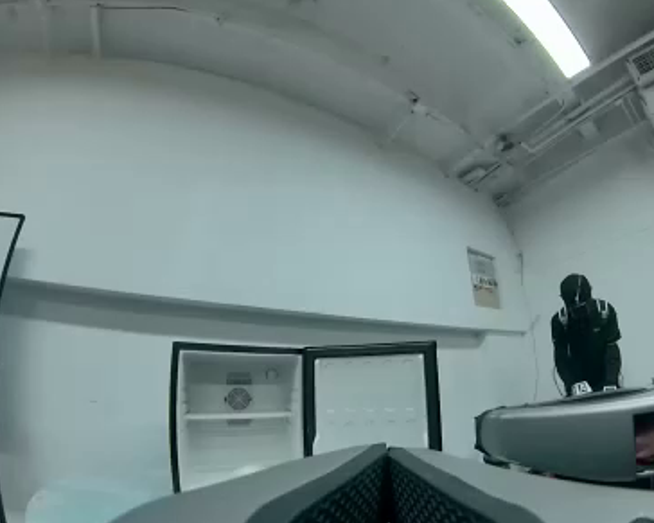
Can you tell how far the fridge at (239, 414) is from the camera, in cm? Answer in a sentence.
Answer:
The fridge at (239, 414) lies at roughly 85.6 centimeters from the camera.
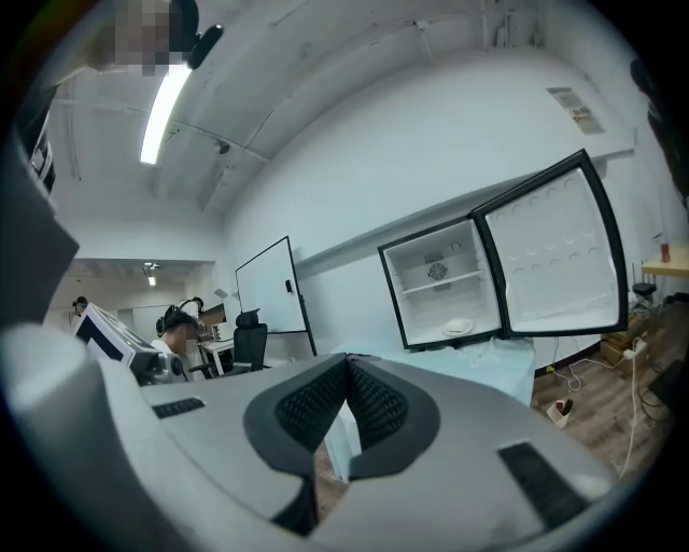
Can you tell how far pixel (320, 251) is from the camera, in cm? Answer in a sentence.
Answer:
Pixel (320, 251) lies at roughly 143.3 centimeters from the camera.
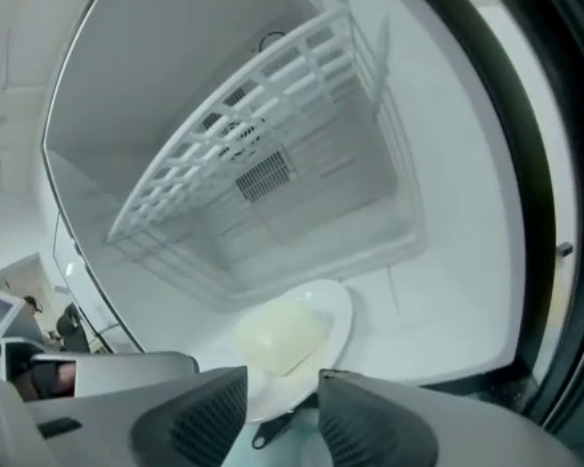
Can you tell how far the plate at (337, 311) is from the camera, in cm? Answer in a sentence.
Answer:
The plate at (337, 311) lies at roughly 16.3 centimeters from the camera.
